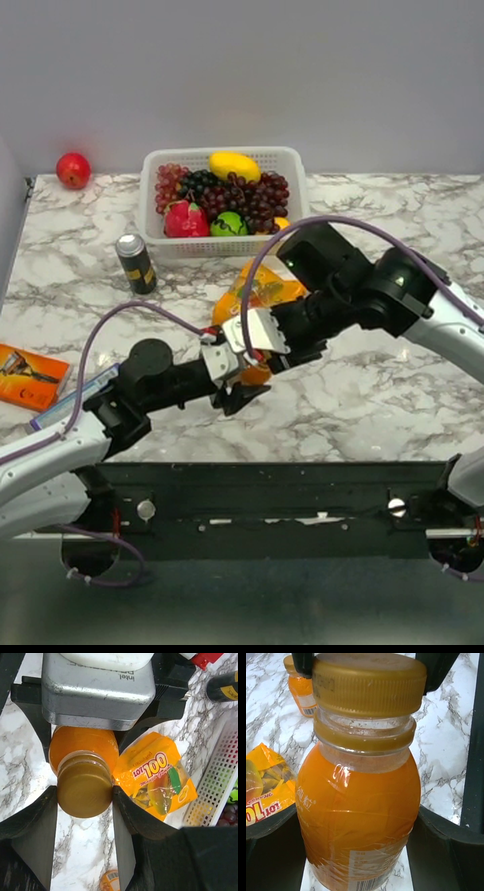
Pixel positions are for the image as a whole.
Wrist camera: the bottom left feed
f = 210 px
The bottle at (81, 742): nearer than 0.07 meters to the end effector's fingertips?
yes
